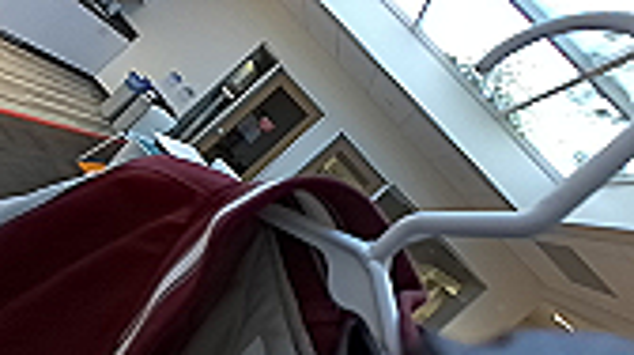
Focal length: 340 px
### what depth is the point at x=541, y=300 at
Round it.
Around 3.7 m.

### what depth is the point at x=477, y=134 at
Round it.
Around 3.3 m.

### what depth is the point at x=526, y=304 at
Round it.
Around 3.7 m.

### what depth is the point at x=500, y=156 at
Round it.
Around 3.3 m.

